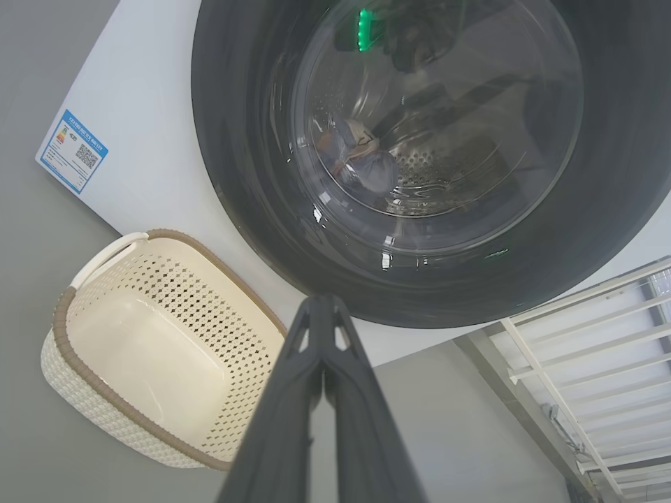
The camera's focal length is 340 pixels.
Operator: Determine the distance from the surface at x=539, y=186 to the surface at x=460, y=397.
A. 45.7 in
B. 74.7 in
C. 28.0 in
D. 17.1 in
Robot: A
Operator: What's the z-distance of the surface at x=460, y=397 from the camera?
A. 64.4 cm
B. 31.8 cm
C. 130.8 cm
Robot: C
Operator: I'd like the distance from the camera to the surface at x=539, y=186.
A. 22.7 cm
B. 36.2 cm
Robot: B
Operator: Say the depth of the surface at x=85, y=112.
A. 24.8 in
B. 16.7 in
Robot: B
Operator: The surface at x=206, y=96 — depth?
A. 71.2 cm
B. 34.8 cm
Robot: B
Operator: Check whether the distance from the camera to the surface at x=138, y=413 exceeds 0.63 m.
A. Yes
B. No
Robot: B
